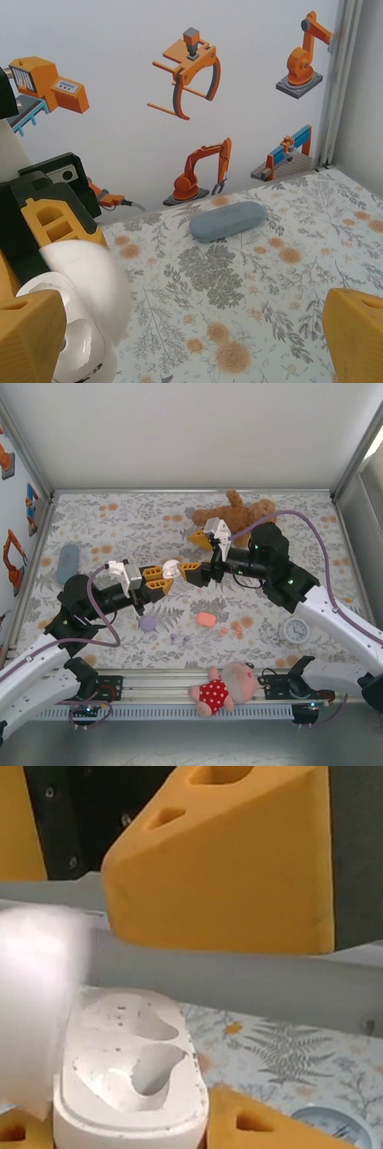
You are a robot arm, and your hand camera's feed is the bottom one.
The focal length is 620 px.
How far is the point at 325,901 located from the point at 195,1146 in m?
0.046

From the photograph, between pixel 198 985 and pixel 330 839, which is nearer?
pixel 330 839

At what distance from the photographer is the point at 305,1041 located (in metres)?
0.735

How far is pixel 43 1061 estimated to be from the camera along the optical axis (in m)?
0.074

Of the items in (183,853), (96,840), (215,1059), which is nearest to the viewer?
(183,853)

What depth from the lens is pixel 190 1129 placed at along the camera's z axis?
2.94 inches

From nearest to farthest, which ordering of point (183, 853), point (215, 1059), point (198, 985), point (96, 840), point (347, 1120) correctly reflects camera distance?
1. point (183, 853)
2. point (96, 840)
3. point (347, 1120)
4. point (215, 1059)
5. point (198, 985)

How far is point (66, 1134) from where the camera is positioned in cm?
7.3

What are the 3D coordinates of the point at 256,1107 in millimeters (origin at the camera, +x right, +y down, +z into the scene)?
(8, 20, 86)

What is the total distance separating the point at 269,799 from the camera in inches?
3.66

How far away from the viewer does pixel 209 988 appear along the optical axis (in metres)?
0.906

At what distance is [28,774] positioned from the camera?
17.8 cm

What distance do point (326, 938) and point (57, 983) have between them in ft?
0.162

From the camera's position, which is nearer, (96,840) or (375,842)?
(375,842)

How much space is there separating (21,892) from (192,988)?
0.304 m

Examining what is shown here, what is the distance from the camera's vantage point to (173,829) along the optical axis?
9.4cm

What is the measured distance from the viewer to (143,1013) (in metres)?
0.095

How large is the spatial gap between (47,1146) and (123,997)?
0.029 m

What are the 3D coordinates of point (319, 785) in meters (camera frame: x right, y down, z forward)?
(0.019, -0.026, 0.094)

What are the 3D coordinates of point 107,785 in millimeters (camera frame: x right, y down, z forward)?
(-26, -54, 189)

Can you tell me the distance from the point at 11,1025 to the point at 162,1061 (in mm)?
22

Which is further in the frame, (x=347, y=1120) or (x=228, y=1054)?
(x=228, y=1054)

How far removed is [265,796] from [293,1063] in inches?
24.56
